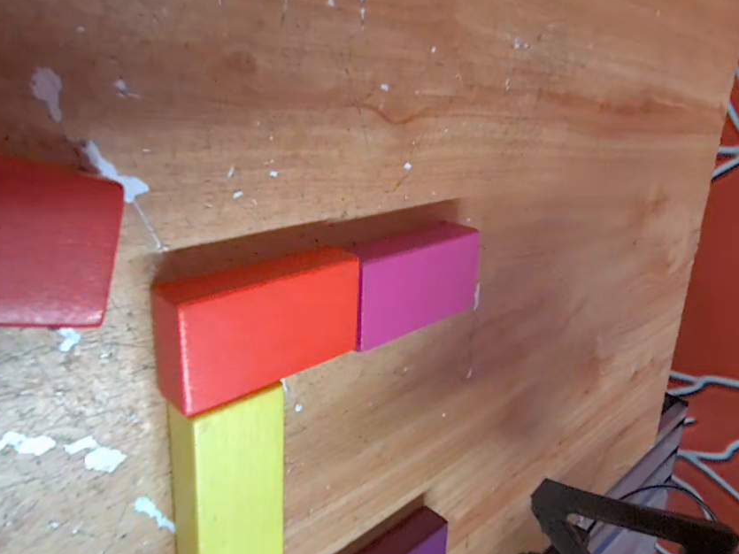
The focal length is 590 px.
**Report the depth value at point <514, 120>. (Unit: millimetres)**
I'd say 243 millimetres.

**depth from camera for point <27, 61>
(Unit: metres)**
Roughly 0.114 metres from the viewpoint.

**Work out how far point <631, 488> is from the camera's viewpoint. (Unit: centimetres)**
Its depth is about 49.7 centimetres.

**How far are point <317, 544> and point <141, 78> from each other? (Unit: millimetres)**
It comes to 160 millimetres.

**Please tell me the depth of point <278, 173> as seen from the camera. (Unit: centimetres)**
16.5 centimetres, roughly.

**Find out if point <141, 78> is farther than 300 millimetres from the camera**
No.

